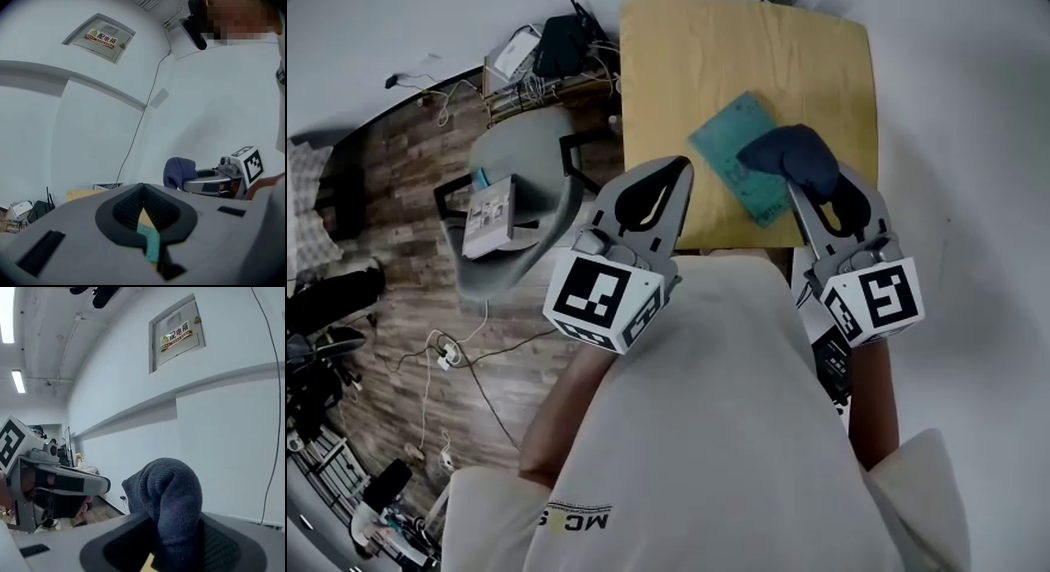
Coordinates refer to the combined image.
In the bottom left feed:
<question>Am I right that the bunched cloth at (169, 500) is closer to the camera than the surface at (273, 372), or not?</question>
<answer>Yep</answer>
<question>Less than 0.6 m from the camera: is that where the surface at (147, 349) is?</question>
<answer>Nope</answer>
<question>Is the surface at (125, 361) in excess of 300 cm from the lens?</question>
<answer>Nope</answer>
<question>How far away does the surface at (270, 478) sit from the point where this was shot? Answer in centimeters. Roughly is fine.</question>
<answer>Approx. 35 cm</answer>
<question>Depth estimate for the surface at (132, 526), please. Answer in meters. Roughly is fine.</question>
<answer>Approx. 0.07 m</answer>
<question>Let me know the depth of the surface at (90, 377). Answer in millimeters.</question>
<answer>Approx. 2259 mm</answer>
